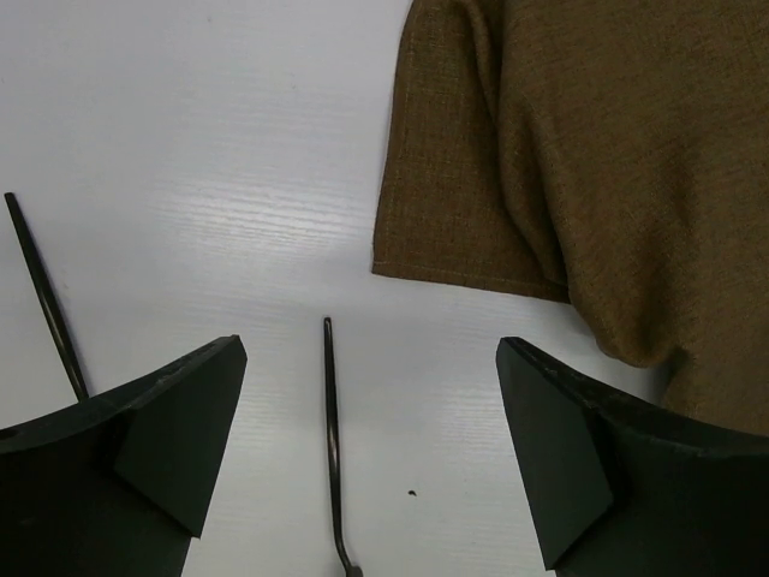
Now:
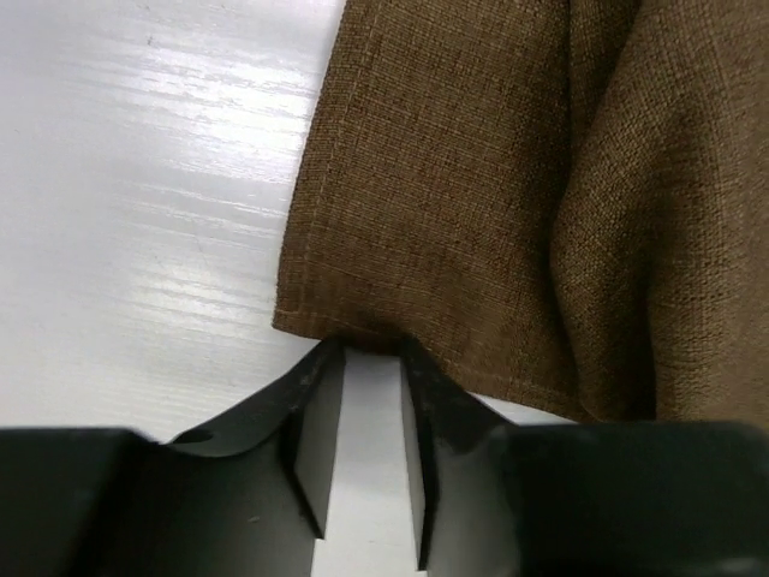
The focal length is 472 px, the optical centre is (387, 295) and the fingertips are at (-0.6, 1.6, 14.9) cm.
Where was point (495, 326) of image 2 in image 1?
[487, 251]
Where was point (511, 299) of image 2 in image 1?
[493, 235]
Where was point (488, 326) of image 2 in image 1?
[483, 252]
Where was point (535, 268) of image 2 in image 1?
[502, 219]
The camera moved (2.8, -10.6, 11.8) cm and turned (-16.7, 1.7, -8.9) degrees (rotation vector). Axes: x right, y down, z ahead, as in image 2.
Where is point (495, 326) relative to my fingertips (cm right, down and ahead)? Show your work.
Match in image 1: (487, 251)
Lens distortion: small
Corrected for the turn = (487, 251) rotated by (16.7, -1.7, 8.9) degrees = (496, 122)
Shift in y = 122 − 326 = -204 px
Pixels from centre = 122 − 295 = -173 px
Depth = (focal length × move down − pixels from centre × move ahead) / shift = (472 × (-10.6) − (-173) × 11.8) / (-204) = (-5003.2 − (-2041.4)) / (-204) = -2961.8 / (-204) = 14.5 cm
Right of the camera = (x − centre x) × depth / focal length = (495 − 387) × 14.5 / 472 = 3.3 cm
Down from the camera = (y − centre y) × depth / focal length = (326 − 295) × 14.5 / 472 = 1.0 cm
From the fingertips = (right, down, depth) − fingertips = (3.3, 1.0, 14.5) − (-0.6, 1.6, 14.9) = (3.9, -0.6, -0.4) cm
Would closing now pinch that exact spot? maybe
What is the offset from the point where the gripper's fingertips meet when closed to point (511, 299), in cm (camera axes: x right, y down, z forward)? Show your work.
Match in image 1: (493, 235)
Lens distortion: small
Corrected for the turn = (493, 235) rotated by (16.7, -1.7, 8.9) degrees = (506, 105)
Shift in y = 105 − 299 = -194 px
Pixels from centre = 105 − 295 = -190 px
Depth = (focal length × move down − pixels from centre × move ahead) / shift = (472 × (-10.6) − (-190) × 11.8) / (-194) = (-5003.2 − (-2242)) / (-194) = -2761.2 / (-194) = 14.2 cm
Right of the camera = (x − centre x) × depth / focal length = (511 − 387) × 14.2 / 472 = 3.7 cm
Down from the camera = (y − centre y) × depth / focal length = (299 − 295) × 14.2 / 472 = 0.1 cm
From the fingertips = (right, down, depth) − fingertips = (3.7, 0.1, 14.2) − (-0.6, 1.6, 14.9) = (4.3, -1.5, -0.7) cm
Would closing now pinch that exact spot? maybe
